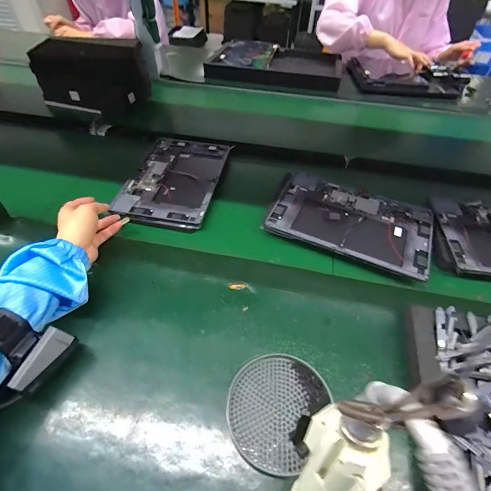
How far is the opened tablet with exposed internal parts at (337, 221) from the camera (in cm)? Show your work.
Opposite edges: (271, 205), (431, 250)
Real span ≈ 28.8 cm
Apparent span = √((431 − 271)² + (250 − 205)²) = 166 px
Focal length ≈ 300 px
Depth = focal length × real span / apparent span = 300 × 28.8 / 166 = 52.0 cm
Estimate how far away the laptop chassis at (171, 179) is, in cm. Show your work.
Opposite edges: (184, 139), (150, 225)
Real span ≈ 18.2 cm
Apparent span = √((184 − 150)² + (225 − 139)²) = 92 px
Depth = focal length × real span / apparent span = 300 × 18.2 / 92 = 59.3 cm
